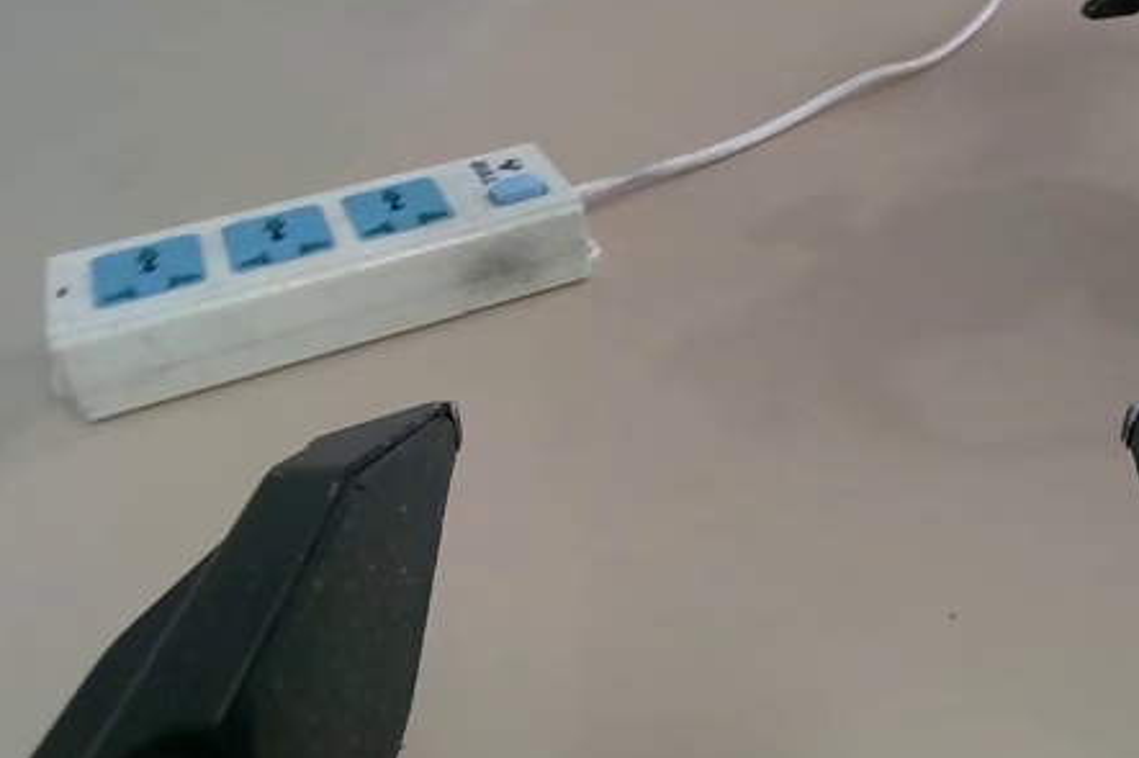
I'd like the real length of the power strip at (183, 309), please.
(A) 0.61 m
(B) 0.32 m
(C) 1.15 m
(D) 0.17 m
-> D
